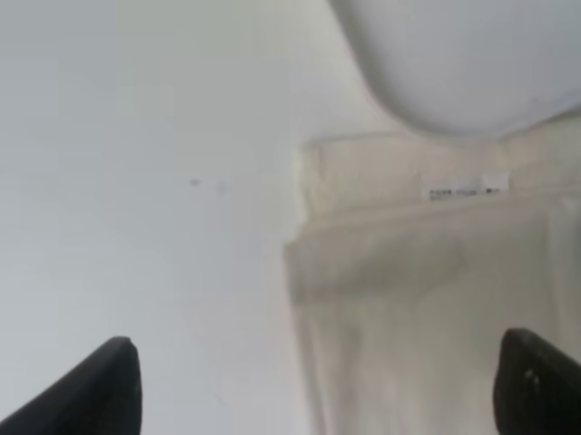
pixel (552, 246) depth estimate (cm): 17.8
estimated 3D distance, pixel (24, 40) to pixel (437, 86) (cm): 14.6
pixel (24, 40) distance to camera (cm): 19.9
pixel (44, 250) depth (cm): 19.4
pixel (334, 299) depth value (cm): 18.4
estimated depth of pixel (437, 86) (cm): 18.5
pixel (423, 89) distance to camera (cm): 18.5
